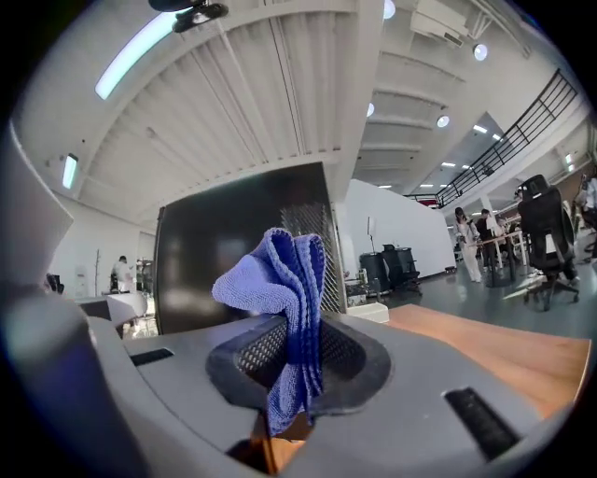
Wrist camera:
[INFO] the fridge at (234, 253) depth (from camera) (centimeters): 19
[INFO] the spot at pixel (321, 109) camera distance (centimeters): 140
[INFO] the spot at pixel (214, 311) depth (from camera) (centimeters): 17
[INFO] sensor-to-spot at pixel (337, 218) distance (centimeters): 350
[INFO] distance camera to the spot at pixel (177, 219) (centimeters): 22
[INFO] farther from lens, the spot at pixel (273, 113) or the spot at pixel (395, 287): spot at pixel (395, 287)
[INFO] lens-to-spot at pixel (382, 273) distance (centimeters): 302
